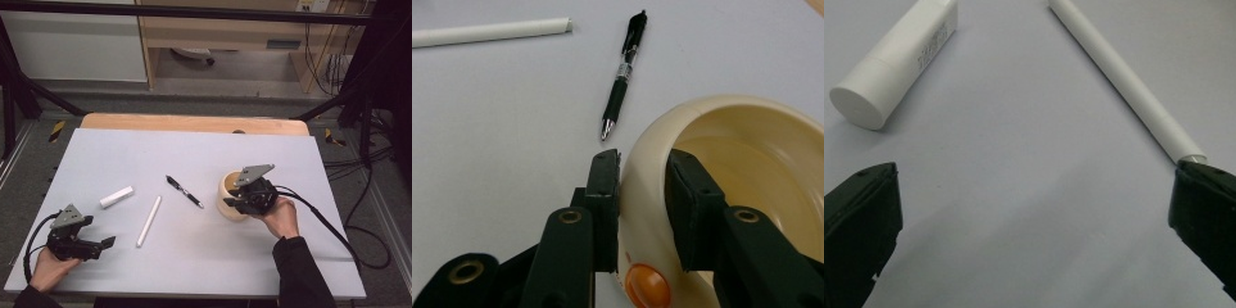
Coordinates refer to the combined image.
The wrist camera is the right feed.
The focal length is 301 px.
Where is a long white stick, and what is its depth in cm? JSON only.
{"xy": [1127, 76], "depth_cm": 16.4}
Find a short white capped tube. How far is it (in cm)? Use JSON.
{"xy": [895, 61], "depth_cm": 13.7}
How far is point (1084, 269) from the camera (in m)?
0.117
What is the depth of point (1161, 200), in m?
0.137
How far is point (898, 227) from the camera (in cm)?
8.7
